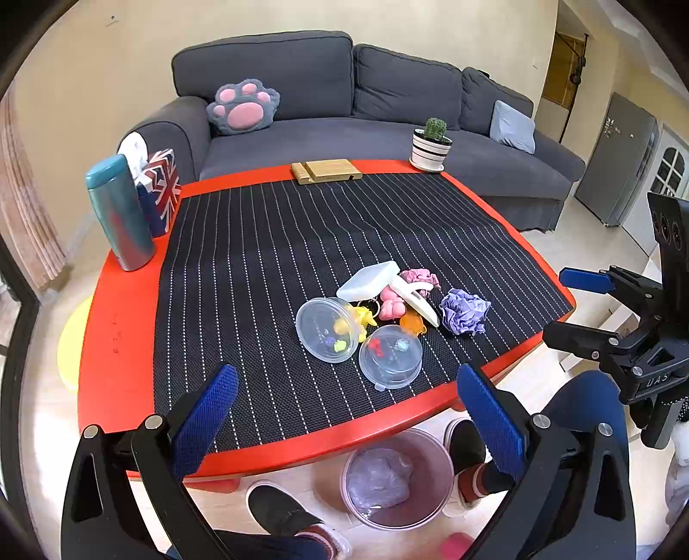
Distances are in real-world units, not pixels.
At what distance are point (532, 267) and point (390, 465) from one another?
52.8cm

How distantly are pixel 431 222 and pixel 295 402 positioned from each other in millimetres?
348

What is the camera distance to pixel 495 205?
108.0cm

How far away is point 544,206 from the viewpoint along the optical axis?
4.078 ft

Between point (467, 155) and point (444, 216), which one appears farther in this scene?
point (467, 155)

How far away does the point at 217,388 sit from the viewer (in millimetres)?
90

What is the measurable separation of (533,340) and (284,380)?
0.300m

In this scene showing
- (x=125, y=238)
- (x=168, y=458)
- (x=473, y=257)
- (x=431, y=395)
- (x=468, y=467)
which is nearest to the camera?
(x=168, y=458)

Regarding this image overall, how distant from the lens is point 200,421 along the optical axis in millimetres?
73

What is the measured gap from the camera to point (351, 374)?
0.234 meters

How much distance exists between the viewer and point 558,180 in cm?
110.8

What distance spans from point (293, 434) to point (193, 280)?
0.705 feet

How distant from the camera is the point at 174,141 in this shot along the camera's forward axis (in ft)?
1.530

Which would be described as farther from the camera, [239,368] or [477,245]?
[477,245]

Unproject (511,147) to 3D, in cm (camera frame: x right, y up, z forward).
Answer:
(100.6, 87.8, 121.3)

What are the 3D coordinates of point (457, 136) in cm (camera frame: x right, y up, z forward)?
(54.3, 76.4, 105.9)

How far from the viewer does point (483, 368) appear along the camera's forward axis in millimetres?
247

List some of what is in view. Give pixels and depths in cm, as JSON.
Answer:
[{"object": "white lid", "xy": [368, 281], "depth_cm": 25.7}, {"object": "red table", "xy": [125, 310], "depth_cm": 24.4}, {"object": "pink toy", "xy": [392, 304], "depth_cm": 26.3}, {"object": "black striped mat", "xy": [276, 241], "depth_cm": 34.0}]
